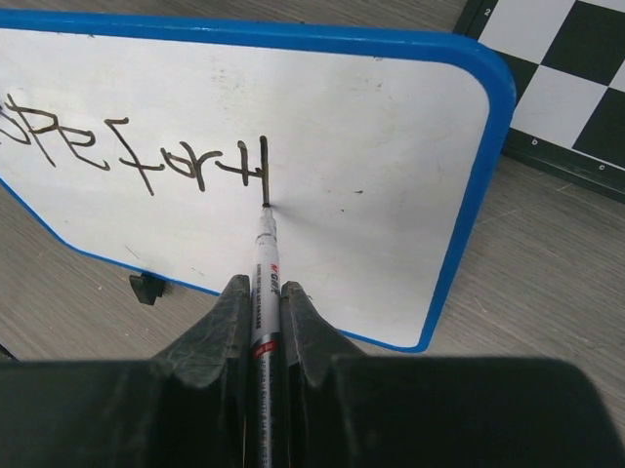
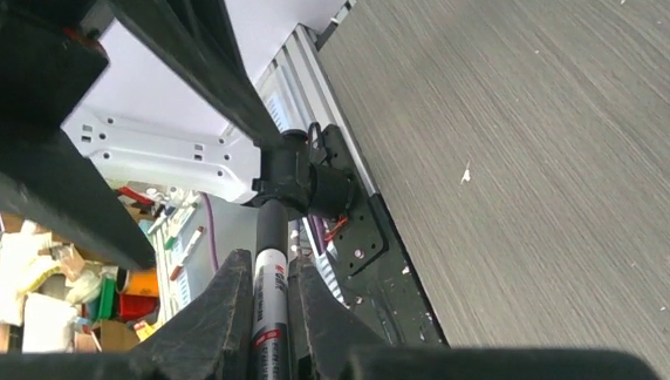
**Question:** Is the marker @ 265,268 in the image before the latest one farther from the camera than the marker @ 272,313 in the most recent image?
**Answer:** Yes.

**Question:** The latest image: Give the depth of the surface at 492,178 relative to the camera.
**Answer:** 493 millimetres.

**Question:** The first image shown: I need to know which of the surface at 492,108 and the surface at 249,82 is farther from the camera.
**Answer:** The surface at 249,82.

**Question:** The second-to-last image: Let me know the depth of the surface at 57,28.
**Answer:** 147 millimetres.

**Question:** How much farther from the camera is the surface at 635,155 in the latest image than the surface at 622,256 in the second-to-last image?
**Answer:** 145 millimetres.

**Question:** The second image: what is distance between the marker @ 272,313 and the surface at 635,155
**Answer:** 378 millimetres.

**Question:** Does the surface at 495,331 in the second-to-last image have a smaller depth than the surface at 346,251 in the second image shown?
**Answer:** Yes.

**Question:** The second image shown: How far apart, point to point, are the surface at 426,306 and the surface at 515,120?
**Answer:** 199 millimetres.

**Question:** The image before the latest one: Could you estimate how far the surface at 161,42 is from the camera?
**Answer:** 139 millimetres.

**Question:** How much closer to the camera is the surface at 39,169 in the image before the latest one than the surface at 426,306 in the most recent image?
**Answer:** 281 millimetres.

